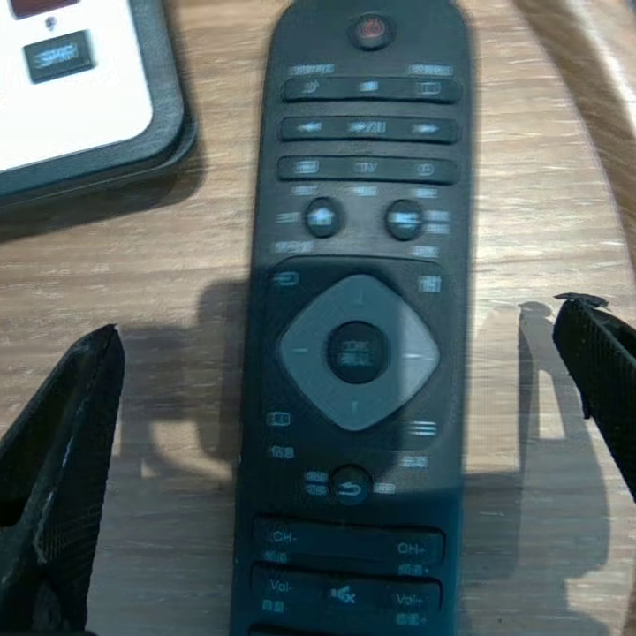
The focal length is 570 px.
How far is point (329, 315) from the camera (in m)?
0.121
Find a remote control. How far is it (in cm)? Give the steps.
Location: (365, 160)
Endpoints: (249, 313), (467, 324)
Size in the image = √((467 − 249)² + (324 − 313)²) = 218 px
Actual size ≈ 4.6 cm
Depth = focal length × actual size / size in the image = 570 × 4.6 / 218 = 12.0 cm
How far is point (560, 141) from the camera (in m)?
0.134
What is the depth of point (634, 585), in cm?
13.0
